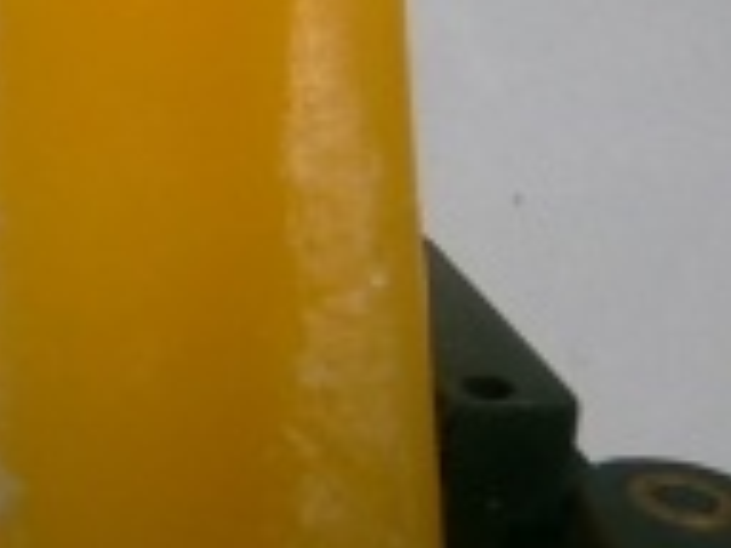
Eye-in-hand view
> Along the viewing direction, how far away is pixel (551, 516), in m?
approx. 0.087 metres
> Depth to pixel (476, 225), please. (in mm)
approx. 196 millimetres
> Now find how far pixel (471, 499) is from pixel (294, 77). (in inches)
approx. 1.2 inches
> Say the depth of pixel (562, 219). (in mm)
approx. 202 millimetres
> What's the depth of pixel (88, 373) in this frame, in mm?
approx. 72 millimetres
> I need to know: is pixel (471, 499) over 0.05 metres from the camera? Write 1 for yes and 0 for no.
1
